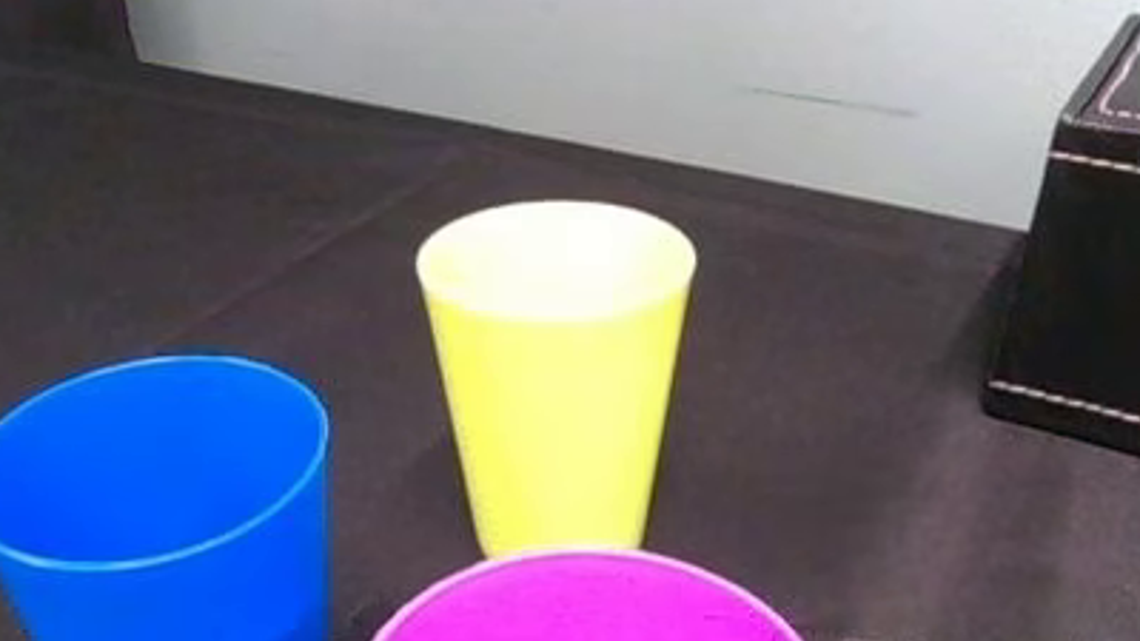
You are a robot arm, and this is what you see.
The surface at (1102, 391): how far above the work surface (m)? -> 0.02 metres.
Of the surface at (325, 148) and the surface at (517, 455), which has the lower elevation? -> The surface at (325, 148).
